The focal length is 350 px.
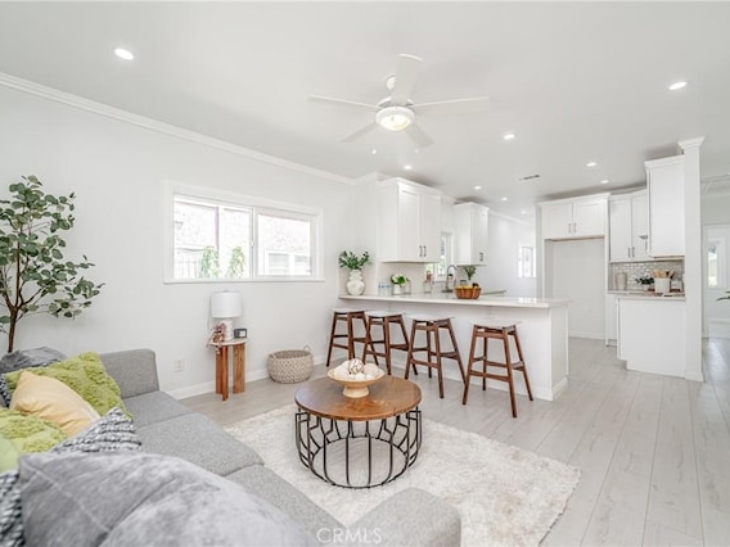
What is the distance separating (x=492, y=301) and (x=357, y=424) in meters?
1.87

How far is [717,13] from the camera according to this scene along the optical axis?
2.00m

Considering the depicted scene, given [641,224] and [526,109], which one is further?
[641,224]

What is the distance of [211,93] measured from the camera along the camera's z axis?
284 centimetres

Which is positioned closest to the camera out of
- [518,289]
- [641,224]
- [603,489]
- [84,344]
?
[603,489]

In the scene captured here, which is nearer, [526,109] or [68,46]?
[68,46]

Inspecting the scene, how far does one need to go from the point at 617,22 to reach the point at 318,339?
167 inches

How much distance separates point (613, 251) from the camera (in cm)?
588

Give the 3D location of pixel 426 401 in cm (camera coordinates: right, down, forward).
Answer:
(59, 124, 336)

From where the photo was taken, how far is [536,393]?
11.3 ft

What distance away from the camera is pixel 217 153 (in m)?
3.80

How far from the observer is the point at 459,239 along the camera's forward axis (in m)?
6.79

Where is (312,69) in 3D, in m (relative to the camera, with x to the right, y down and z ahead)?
(-0.37, -1.47, 2.51)

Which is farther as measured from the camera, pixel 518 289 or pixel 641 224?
pixel 518 289

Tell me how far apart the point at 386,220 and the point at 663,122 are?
3152 millimetres

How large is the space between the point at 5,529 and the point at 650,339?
551cm

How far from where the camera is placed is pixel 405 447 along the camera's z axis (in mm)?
2421

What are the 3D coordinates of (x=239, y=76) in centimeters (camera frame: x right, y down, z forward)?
(-94, -148, 261)

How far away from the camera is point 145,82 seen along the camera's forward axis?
2.69 m

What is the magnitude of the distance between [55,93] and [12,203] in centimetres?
107

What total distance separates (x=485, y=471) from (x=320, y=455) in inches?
41.8

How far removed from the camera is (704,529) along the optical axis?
1648 mm

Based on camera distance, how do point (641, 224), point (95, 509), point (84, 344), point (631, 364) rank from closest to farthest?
point (95, 509)
point (84, 344)
point (631, 364)
point (641, 224)
